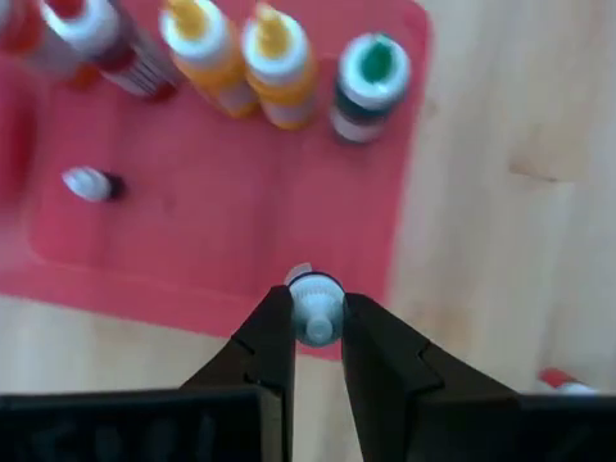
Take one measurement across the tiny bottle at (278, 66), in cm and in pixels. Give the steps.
Physical size: about 3.3 cm
Endpoints: (248, 72), (315, 59)
Apparent size = sqrt((315 - 248)^2 + (72 - 59)^2) = 68 px
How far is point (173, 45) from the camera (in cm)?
18.3
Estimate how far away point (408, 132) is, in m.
0.280
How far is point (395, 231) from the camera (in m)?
0.282
